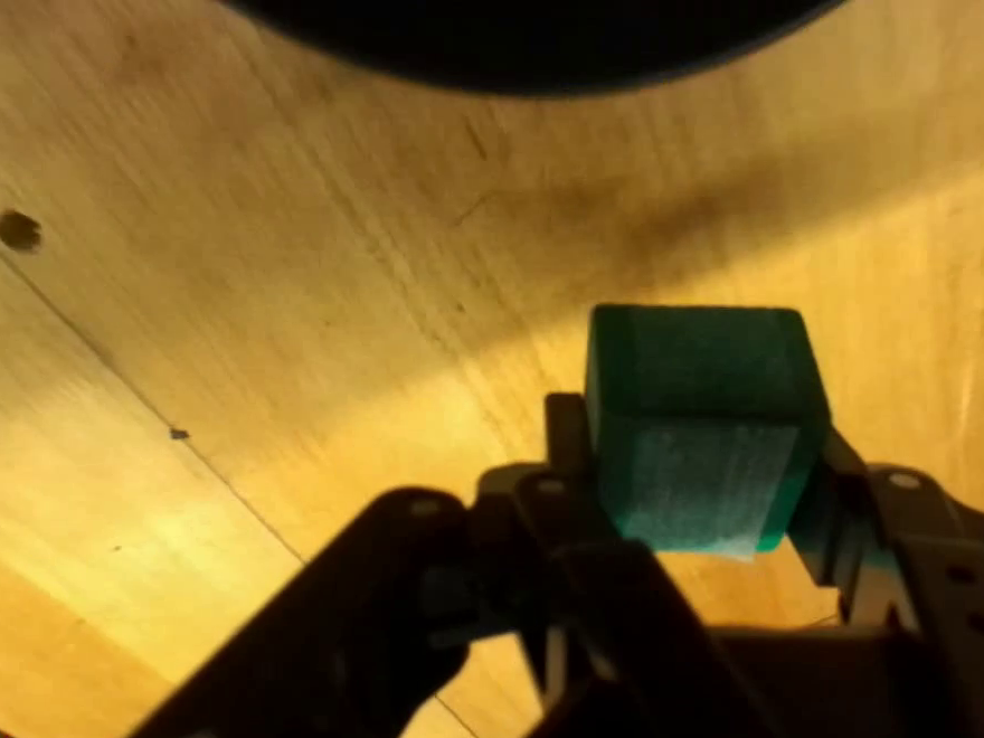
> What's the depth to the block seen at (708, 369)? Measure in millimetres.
Estimated at 142 mm.
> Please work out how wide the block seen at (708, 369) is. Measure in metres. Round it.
Just about 0.04 m.
